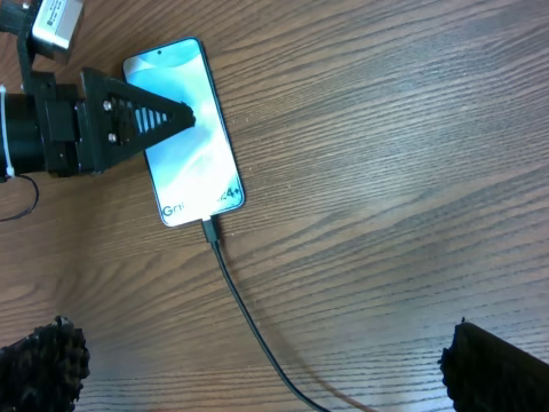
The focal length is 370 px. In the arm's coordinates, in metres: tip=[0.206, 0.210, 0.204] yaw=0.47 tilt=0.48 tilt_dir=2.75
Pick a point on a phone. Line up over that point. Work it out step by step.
Phone: at (196, 177)
Where the gripper would land: (360, 229)
Gap right in the image ~ -0.147 m
Gap up in the image ~ 0.041 m
Image right, in the arm's axes = (cos(yaw), sin(yaw)) = (cos(0.47), sin(0.47)) = (0.892, 0.453)
Image up, in the arm's axes = (-sin(yaw), cos(yaw)) = (-0.453, 0.892)
Move = gap right * image right + gap up * image up = -0.147 * (0.892, 0.453) + 0.041 * (-0.453, 0.892) = (-0.150, -0.030) m
New position = tip + move = (0.206, 0.210) + (-0.150, -0.030) = (0.056, 0.180) m
Distance to move = sqrt((-0.150)**2 + (-0.030)**2) = 0.153 m
Already lined up (within 0.02 m)? 0.153 >= 0.02, so no
